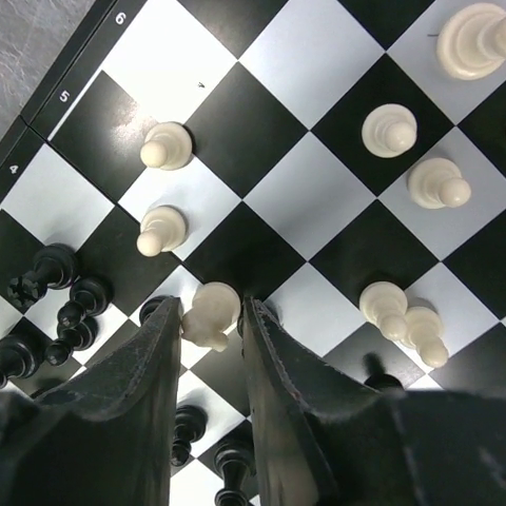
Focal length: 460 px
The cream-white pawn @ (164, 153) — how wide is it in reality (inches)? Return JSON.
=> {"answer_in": 0.6}
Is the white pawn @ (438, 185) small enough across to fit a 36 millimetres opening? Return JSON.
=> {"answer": true}
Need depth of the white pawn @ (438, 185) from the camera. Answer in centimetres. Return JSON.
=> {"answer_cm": 13.6}
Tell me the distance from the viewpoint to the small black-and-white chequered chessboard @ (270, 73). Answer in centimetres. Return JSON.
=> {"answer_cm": 14.2}
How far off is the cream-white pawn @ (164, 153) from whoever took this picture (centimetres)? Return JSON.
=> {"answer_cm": 14.5}
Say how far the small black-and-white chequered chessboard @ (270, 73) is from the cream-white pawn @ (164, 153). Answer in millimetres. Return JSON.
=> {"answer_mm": 41}
